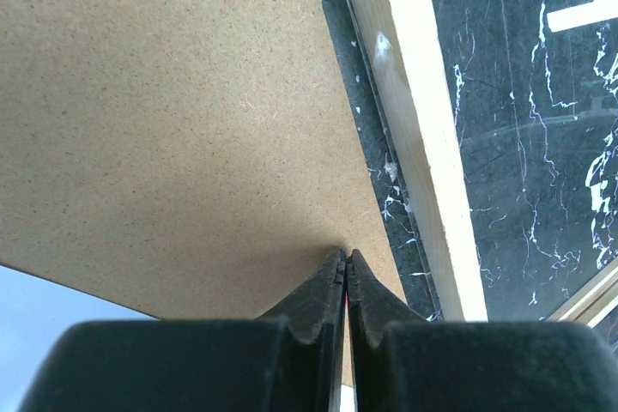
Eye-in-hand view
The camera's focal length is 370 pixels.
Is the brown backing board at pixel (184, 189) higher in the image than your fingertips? Yes.
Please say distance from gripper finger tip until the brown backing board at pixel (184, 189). Roughly 0.066 meters.
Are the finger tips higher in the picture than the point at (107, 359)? Yes.
